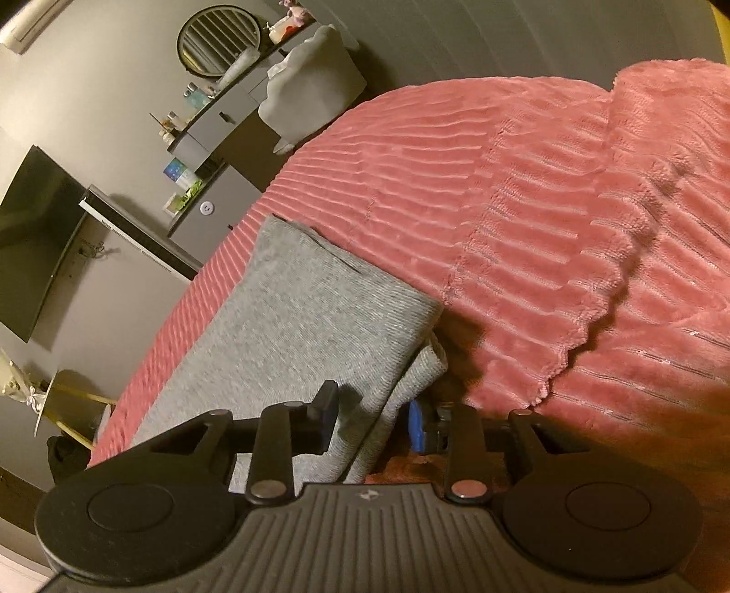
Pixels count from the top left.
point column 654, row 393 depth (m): 0.087
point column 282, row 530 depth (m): 0.046
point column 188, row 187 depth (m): 1.440
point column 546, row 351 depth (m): 0.120
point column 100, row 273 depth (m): 1.486
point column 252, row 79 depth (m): 1.111
